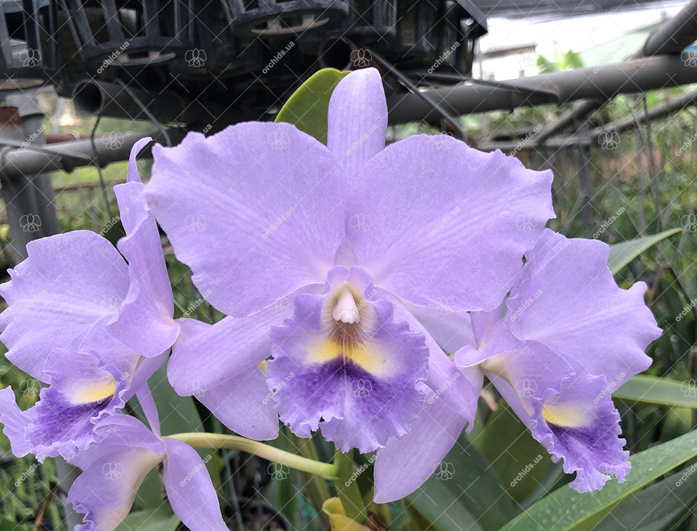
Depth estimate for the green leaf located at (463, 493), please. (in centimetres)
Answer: 37.8 centimetres.
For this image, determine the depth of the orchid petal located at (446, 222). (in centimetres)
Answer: 27.3 centimetres.
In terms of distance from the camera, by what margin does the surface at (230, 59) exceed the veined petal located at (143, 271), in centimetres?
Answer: 14.0 centimetres.
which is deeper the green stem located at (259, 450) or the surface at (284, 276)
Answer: The green stem located at (259, 450).
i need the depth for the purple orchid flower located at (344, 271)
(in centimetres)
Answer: 27.5 centimetres.
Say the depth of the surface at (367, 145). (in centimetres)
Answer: 28.5 centimetres.
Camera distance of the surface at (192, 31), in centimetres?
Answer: 39.9 centimetres.
